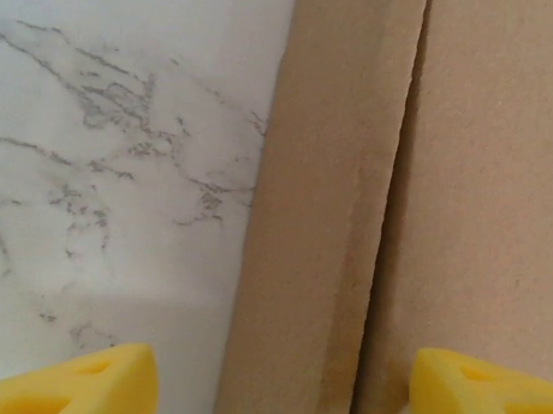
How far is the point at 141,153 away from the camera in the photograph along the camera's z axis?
122 mm

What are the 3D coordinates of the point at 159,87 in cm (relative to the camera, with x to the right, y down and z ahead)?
(-3.1, -3.1, 12.5)

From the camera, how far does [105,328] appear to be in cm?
11.8

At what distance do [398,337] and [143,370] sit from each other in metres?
0.05

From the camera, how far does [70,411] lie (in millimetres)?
66

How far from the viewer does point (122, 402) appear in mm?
76

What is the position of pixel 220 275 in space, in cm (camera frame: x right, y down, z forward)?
(-1.6, 1.9, 13.3)

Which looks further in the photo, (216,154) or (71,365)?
(216,154)

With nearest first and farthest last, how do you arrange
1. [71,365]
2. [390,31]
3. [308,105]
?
[71,365], [390,31], [308,105]

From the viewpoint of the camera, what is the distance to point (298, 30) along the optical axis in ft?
0.45

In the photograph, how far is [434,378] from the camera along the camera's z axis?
81 millimetres

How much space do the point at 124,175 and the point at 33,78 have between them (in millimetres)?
30

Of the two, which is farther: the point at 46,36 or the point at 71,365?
the point at 46,36

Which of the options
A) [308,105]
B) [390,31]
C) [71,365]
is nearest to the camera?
[71,365]

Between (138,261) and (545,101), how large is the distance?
11.5 centimetres

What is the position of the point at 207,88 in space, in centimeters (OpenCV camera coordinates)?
(-1.9, -3.3, 13.1)

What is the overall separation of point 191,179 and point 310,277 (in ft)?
0.15

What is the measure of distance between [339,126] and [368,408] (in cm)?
6.2

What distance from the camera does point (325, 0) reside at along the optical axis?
0.13 metres

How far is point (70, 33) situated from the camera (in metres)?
0.11

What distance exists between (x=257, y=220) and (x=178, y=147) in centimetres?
2.9

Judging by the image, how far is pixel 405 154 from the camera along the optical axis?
0.330ft
